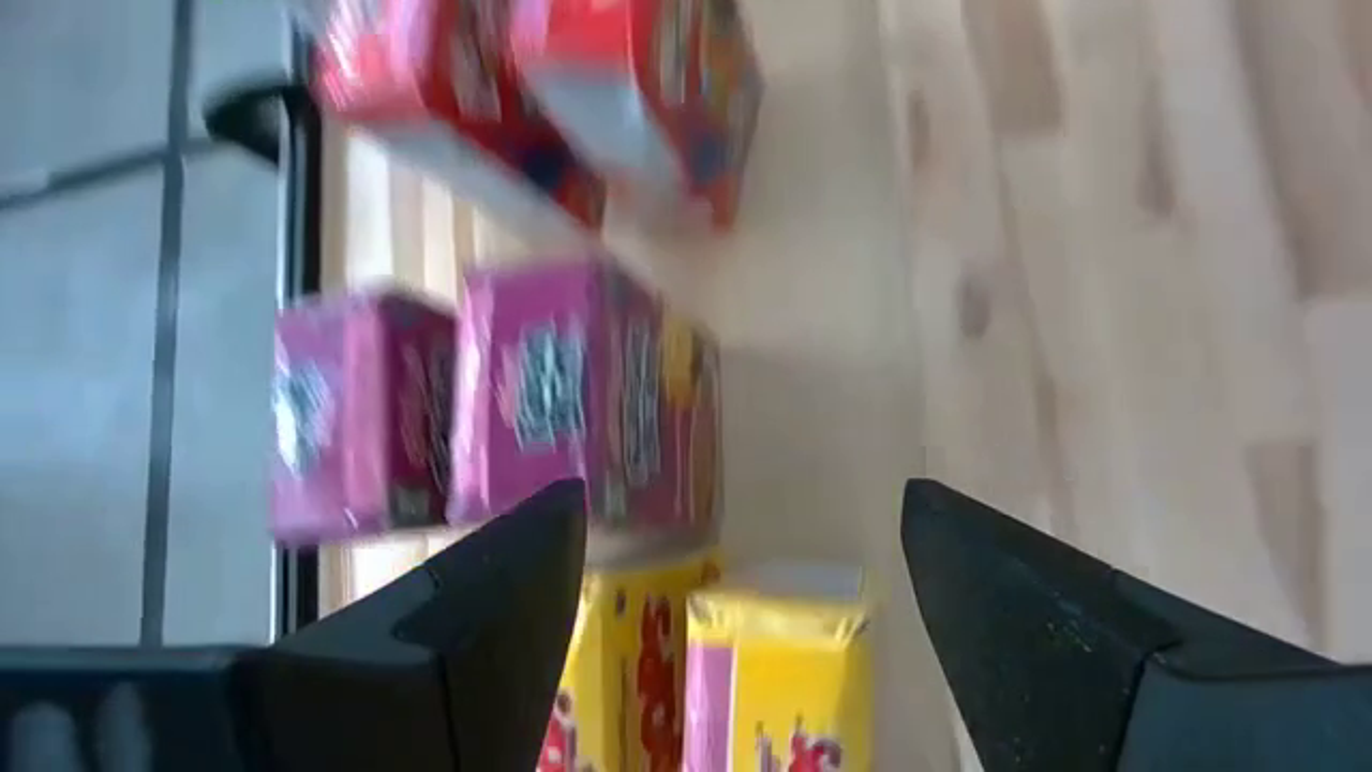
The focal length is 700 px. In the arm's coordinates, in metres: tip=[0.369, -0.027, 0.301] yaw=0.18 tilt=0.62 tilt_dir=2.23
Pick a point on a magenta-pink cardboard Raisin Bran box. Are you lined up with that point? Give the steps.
Magenta-pink cardboard Raisin Bran box: at (365, 344)
Going straight down, the gripper lands at: (857, 519)
Gap right in the image ≈ -0.120 m
Gap up in the image ≈ 0.049 m
Image right, in the arm's axes = (cos(yaw), sin(yaw)) = (cos(0.18), sin(0.18)) = (0.984, 0.179)
Image up, in the arm's axes = (-sin(yaw), cos(yaw)) = (-0.179, 0.984)
Move = gap right × image right + gap up × image up = -0.120 × (0.984, 0.179) + 0.049 × (-0.179, 0.984) = (-0.127, 0.027) m
Target = tip + move = (0.369, -0.027) + (-0.127, 0.027) = (0.242, 0.000) m
Distance to move = √((-0.127)² + 0.027²) = 0.130 m
Lined up (within 0.02 m)? 0.130 ≥ 0.02, so no
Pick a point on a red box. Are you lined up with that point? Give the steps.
Red box: at (639, 73)
Going straight down, the gripper lands at: (857, 519)
Gap right in the image ≈ -0.045 m
Gap up in the image ≈ 0.127 m
Image right, in the arm's axes = (cos(yaw), sin(yaw)) = (cos(0.18), sin(0.18)) = (0.984, 0.179)
Image up, in the arm's axes = (-sin(yaw), cos(yaw)) = (-0.179, 0.984)
Move = gap right × image right + gap up × image up = -0.045 × (0.984, 0.179) + 0.127 × (-0.179, 0.984) = (-0.067, 0.117) m
Target = tip + move = (0.369, -0.027) + (-0.067, 0.117) = (0.302, 0.090) m
Distance to move = √((-0.067)² + 0.117²) = 0.135 m
Lined up (within 0.02 m)? 0.135 ≥ 0.02, so no
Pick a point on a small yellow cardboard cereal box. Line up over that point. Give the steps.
Small yellow cardboard cereal box: at (779, 661)
Going straight down, the gripper lands at: (857, 519)
Gap right in the image ≈ -0.006 m
Gap up in the image ≈ -0.029 m
Image right, in the arm's axes = (cos(yaw), sin(yaw)) = (cos(0.18), sin(0.18)) = (0.984, 0.179)
Image up, in the arm's axes = (-sin(yaw), cos(yaw)) = (-0.179, 0.984)
Move = gap right × image right + gap up × image up = -0.006 × (0.984, 0.179) + (-0.029) × (-0.179, 0.984) = (-0.001, -0.030) m
Target = tip + move = (0.369, -0.027) + (-0.001, -0.030) = (0.368, -0.057) m
Distance to move = √((-0.001)² + (-0.030)²) = 0.030 m
Lined up to begin with (within 0.02 m)? 0.030 ≥ 0.02, so no
